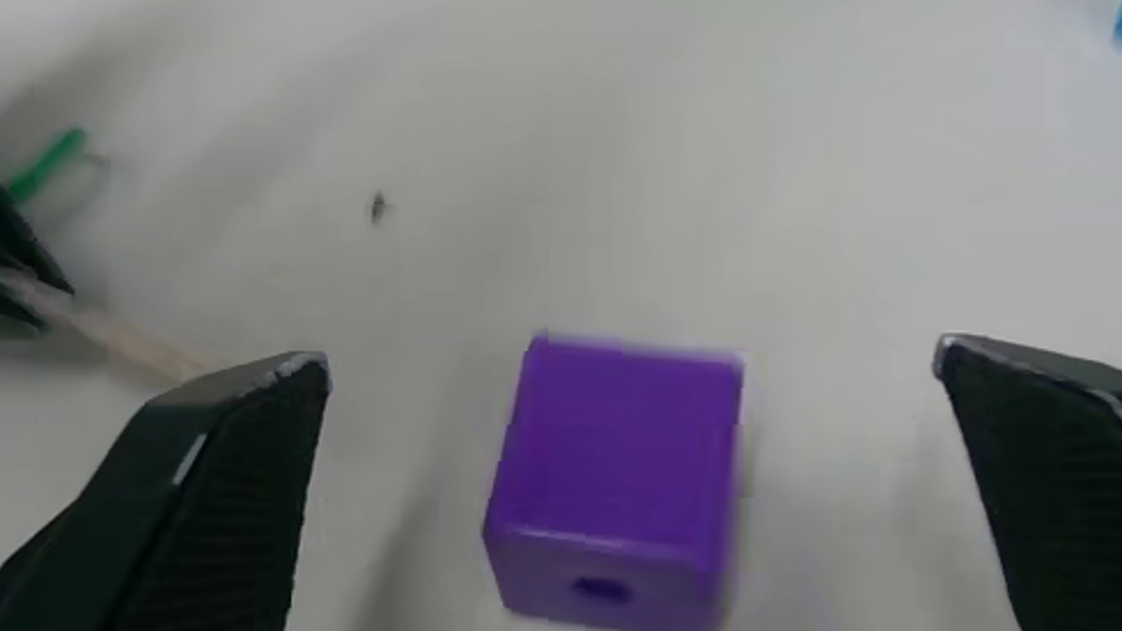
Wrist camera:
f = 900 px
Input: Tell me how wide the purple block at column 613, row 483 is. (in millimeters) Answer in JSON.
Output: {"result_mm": 28}
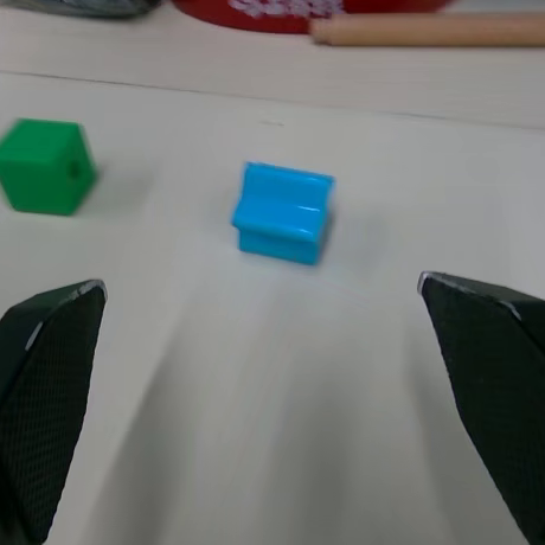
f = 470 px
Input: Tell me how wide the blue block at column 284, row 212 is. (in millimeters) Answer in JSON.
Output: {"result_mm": 32}
